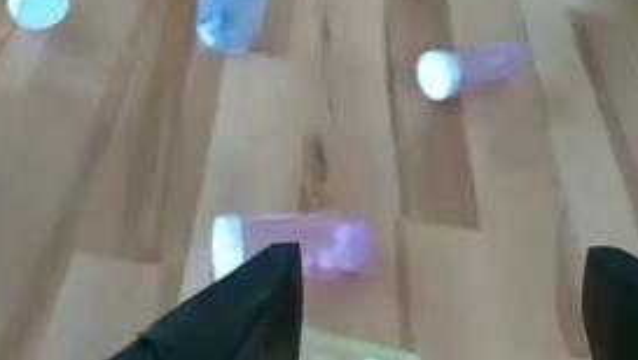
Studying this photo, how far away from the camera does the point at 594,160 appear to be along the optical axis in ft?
1.32

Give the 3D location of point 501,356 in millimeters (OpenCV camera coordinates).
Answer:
(75, 72, 309)

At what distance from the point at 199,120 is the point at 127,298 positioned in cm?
10.3

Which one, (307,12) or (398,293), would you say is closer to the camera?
(398,293)

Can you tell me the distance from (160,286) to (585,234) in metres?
0.20

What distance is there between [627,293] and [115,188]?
271mm

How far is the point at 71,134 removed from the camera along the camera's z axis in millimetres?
346

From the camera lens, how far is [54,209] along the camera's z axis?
0.32 meters

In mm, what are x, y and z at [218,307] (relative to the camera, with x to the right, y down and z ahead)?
(-11, 14, 84)

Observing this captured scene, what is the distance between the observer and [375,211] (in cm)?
34.9

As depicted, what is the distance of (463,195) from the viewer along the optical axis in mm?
366

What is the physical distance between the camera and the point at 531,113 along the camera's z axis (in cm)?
42.0

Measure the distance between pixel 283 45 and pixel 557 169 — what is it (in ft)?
0.53

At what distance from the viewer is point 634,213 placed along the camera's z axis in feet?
1.25

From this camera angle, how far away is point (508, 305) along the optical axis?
32.7 centimetres

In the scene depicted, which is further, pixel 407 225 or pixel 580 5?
pixel 580 5

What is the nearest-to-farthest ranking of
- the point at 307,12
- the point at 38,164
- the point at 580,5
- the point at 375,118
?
the point at 38,164
the point at 375,118
the point at 307,12
the point at 580,5

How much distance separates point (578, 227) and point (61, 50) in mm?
269

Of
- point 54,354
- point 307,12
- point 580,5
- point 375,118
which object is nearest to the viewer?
point 54,354

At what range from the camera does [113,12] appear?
408mm

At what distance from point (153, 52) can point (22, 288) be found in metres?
0.15

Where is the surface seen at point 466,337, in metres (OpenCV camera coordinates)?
(0.061, 0.065, 0.312)

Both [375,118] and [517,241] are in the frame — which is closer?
[517,241]
